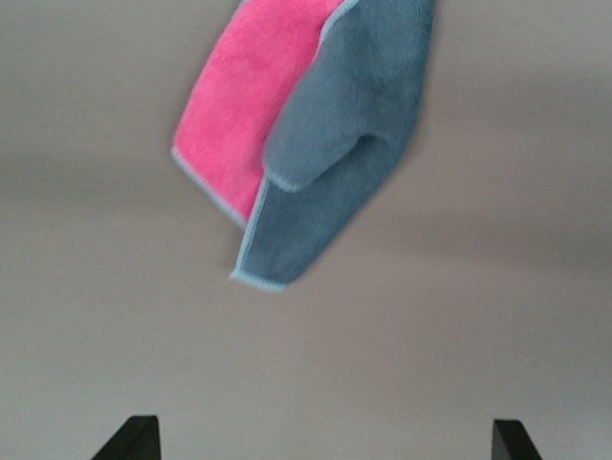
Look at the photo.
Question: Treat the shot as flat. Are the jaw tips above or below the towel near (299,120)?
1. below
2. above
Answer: 1. below

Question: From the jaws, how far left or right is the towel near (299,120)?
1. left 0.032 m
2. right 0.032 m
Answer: 1. left 0.032 m

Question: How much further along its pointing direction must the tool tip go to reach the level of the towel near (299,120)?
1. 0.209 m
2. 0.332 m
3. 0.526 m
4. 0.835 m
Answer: 1. 0.209 m

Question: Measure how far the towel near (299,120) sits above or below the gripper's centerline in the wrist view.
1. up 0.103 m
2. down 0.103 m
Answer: 1. up 0.103 m

